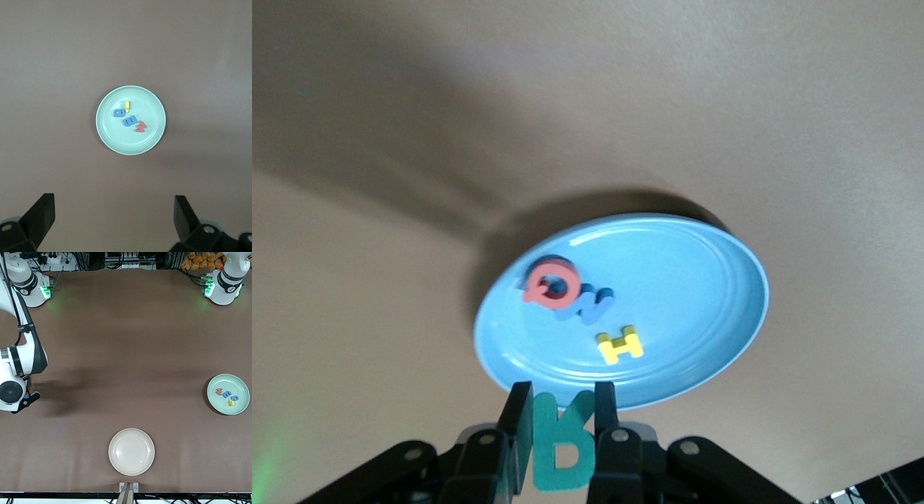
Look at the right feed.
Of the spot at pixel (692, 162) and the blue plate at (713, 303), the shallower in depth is the spot at pixel (692, 162).
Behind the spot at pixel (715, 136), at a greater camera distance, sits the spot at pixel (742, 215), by 3.7 cm.
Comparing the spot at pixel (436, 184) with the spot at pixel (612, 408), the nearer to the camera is the spot at pixel (612, 408).
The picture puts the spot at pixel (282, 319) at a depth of 25.6 cm.
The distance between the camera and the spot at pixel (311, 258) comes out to 23.0 cm.
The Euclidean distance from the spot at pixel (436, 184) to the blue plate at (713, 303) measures 20.3 cm.
